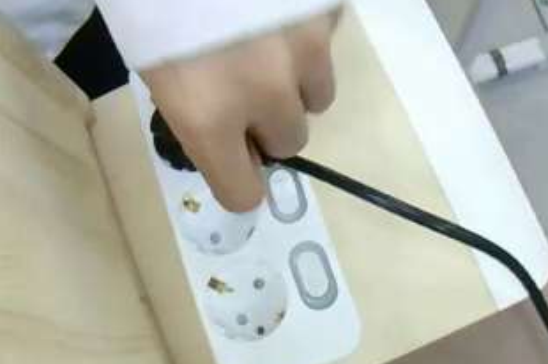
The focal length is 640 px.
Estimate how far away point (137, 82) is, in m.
0.304
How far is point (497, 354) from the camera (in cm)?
37.8
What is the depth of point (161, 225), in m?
0.331
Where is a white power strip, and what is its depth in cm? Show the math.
Position in the image: (281, 262)
Edges: (186, 275), (327, 228)
Size in pixels = √((327 - 186)² + (275 - 228)²) = 149 px
Actual size ≈ 7.0 cm
Distance = focal length × actual size / size in pixels = 640 × 7.0 / 149 = 30.1 cm
